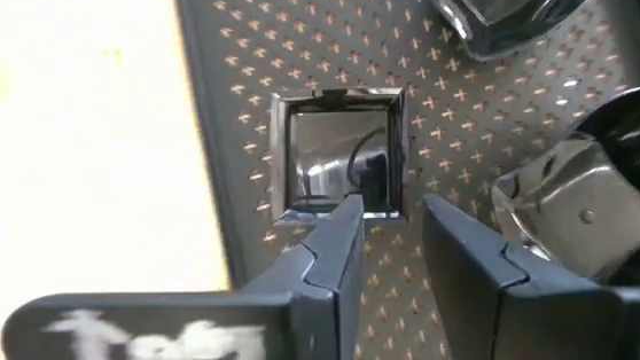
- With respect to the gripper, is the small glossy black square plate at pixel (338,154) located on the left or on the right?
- Left.
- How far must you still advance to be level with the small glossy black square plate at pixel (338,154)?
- 7.9 centimetres.
